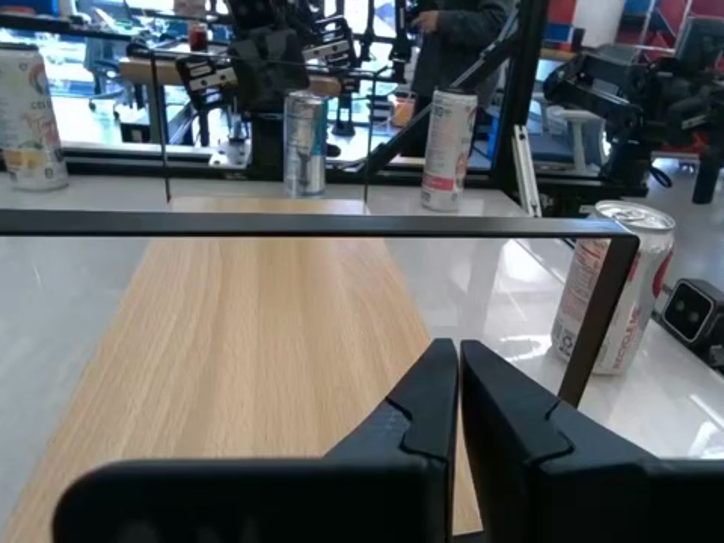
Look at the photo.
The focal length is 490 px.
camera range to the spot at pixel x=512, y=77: 27.4 in
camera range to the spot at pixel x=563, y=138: 102.1 in
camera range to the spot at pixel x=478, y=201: 28.0 in
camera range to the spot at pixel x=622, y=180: 30.4 in
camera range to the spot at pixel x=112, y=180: 27.2 in
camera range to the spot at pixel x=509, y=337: 15.3 in
